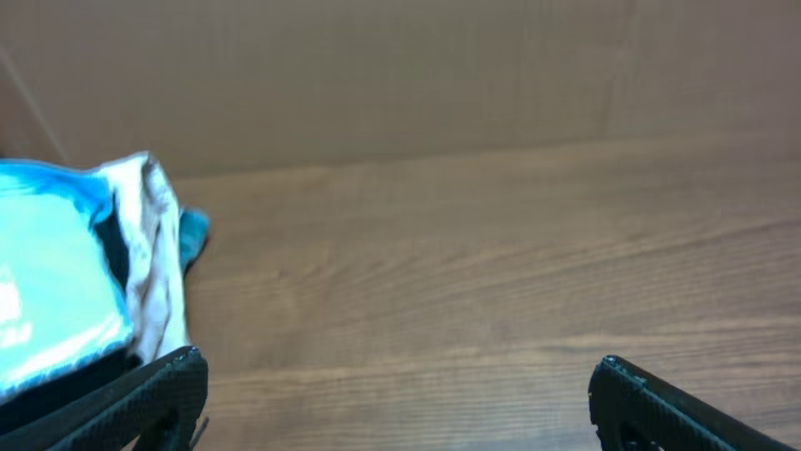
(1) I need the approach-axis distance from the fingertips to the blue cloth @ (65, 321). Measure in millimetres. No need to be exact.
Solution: 107 mm
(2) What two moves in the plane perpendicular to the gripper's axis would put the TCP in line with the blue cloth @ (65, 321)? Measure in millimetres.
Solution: 187 mm to the left; 74 mm down
